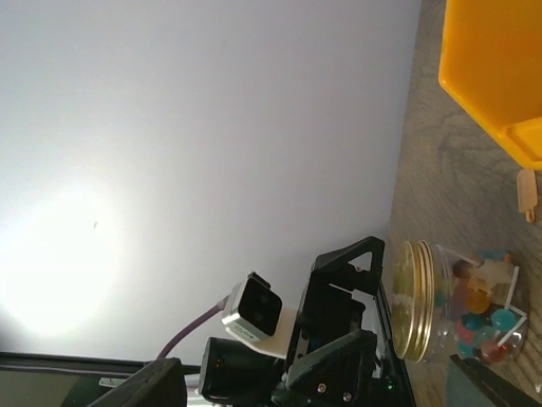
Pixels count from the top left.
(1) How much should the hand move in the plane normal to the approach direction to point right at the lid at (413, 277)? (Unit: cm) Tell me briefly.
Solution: Shift 6.4 cm right and 6.5 cm down.
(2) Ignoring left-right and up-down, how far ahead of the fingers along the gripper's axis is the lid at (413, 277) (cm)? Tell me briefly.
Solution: Roughly 15.4 cm.
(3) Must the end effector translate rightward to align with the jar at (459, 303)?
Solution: Yep.
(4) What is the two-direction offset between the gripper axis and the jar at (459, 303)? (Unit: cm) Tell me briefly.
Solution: You'd move 9.4 cm right and 8.2 cm down.
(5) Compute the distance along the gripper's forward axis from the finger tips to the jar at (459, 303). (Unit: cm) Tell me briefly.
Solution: About 14.9 cm.
